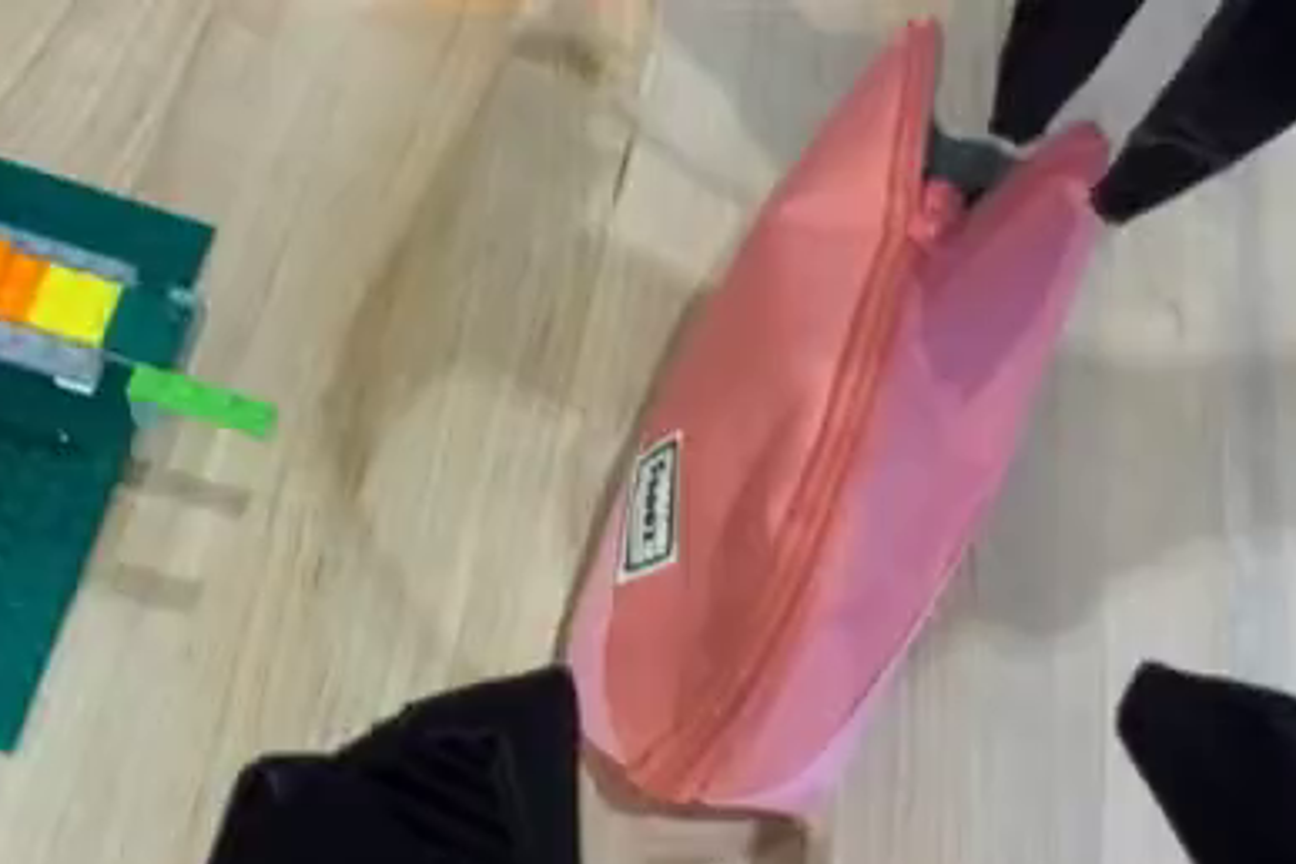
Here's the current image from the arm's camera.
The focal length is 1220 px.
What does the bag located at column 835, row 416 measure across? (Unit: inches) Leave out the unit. 3.7
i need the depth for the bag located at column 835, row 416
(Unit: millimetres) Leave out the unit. 270
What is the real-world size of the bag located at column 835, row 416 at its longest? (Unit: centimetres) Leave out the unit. 16.5
